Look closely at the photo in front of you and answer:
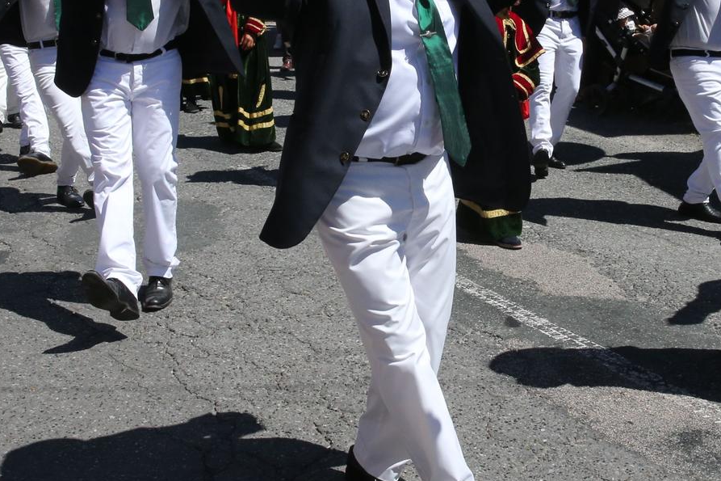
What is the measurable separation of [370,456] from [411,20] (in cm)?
132

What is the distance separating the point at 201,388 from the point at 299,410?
45 cm

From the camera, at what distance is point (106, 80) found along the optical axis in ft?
17.4

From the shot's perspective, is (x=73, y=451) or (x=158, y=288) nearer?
(x=73, y=451)

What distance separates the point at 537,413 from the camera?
4.25 metres

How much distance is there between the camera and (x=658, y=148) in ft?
30.7

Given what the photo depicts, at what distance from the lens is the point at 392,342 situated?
317cm

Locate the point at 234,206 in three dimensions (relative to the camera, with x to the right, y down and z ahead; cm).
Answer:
(-80, -22, 747)

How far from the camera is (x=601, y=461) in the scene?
3866 mm

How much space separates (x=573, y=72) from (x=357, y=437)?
5510 millimetres

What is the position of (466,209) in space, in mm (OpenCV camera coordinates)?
(618, -181, 6727)

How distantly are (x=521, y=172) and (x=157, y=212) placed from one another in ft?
7.98

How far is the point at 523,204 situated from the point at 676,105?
25.0 ft

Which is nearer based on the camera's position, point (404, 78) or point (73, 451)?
point (404, 78)

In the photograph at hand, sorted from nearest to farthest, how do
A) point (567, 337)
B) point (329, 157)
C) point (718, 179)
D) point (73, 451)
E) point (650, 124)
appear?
1. point (329, 157)
2. point (73, 451)
3. point (567, 337)
4. point (718, 179)
5. point (650, 124)

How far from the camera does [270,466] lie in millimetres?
3905

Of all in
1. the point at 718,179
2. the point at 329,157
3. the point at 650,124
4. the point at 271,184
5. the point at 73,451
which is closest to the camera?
the point at 329,157

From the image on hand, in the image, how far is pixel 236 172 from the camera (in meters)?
8.59

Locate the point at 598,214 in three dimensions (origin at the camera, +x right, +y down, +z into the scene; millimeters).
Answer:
(1513, -164, 7280)

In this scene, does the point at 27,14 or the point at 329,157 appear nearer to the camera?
the point at 329,157

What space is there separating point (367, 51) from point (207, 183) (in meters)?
5.20

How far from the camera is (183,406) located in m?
4.41

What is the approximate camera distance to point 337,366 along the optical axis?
4.71 meters
